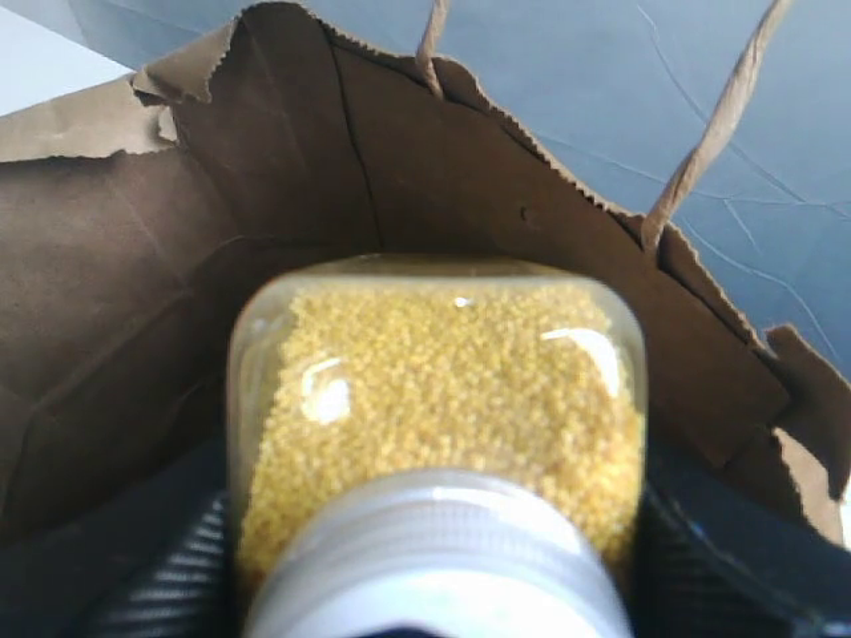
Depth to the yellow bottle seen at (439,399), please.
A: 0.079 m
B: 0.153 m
A: 0.079 m

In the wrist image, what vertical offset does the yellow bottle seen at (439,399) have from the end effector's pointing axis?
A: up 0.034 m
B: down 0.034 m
A: up 0.034 m

